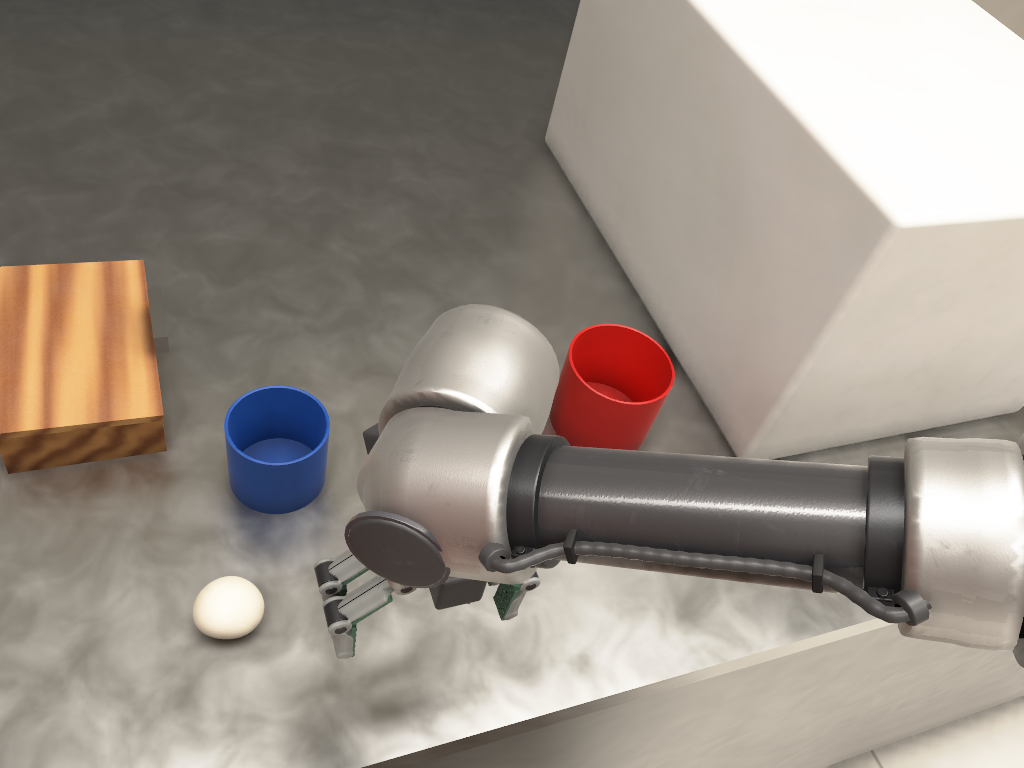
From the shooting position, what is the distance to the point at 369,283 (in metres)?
1.094

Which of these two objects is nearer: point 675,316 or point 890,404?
point 890,404

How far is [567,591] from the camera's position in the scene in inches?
33.80

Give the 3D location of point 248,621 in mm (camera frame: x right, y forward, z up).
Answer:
(-224, 745, -202)

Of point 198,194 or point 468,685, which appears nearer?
point 468,685

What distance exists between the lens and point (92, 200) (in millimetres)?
1096

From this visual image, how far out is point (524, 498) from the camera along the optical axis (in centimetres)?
38.2

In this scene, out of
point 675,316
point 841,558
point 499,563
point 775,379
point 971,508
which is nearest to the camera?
point 971,508

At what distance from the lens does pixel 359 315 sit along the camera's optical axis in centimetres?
105.4

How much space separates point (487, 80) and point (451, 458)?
122.0 centimetres

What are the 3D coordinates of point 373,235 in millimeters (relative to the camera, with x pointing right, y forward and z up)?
(-183, 1157, 196)

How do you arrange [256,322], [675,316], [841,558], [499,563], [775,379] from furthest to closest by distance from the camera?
1. [675,316]
2. [256,322]
3. [775,379]
4. [499,563]
5. [841,558]

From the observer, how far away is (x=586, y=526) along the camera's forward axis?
0.376 meters

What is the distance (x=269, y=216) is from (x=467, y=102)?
1.450ft

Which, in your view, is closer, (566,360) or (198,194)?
(566,360)

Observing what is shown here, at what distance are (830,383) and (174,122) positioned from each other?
94.3cm

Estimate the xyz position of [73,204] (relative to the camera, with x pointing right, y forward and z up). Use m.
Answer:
(-0.542, 1.084, 0.222)

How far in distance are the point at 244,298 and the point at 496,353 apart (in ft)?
2.193

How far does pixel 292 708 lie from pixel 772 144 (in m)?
0.698

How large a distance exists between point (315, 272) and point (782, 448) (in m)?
0.600

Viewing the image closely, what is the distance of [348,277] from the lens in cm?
109.4

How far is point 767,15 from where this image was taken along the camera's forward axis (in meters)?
0.985

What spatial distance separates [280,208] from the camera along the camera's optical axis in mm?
1156
